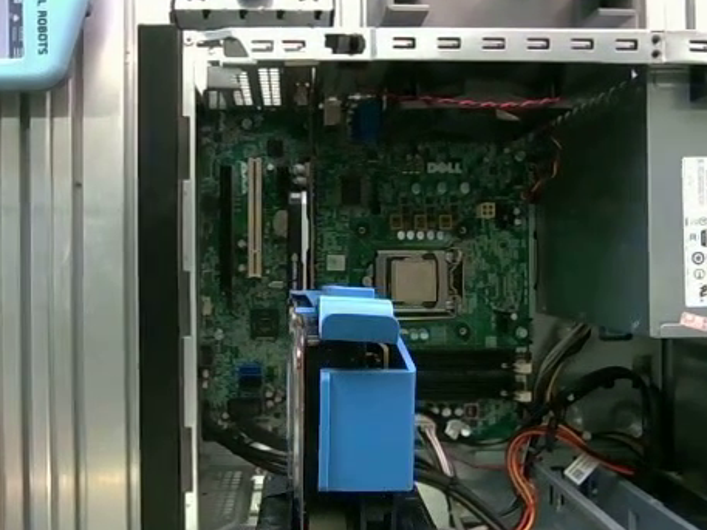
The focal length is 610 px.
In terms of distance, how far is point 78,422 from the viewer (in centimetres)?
45.1

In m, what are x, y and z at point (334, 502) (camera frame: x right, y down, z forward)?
(-0.004, 0.051, 0.132)

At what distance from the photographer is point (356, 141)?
449mm

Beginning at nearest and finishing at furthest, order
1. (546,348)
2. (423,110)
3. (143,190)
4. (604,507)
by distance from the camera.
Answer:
1. (143,190)
2. (423,110)
3. (604,507)
4. (546,348)

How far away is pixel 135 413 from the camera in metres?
0.451

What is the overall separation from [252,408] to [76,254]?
0.178 meters

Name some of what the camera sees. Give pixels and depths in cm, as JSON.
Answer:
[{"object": "motherboard", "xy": [430, 223], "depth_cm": 45.6}]

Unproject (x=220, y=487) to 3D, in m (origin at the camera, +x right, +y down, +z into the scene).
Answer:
(-0.091, 0.151, 0.410)

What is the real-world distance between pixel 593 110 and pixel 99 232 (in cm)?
35.1

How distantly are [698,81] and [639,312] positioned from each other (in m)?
0.122

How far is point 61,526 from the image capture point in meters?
0.447

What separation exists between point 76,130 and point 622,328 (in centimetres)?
39.7

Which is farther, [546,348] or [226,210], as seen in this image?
[546,348]

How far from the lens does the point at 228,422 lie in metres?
0.434

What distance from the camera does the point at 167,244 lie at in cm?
28.6

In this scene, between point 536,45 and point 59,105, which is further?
point 59,105

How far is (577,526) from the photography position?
0.392 meters

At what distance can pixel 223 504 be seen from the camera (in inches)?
15.08
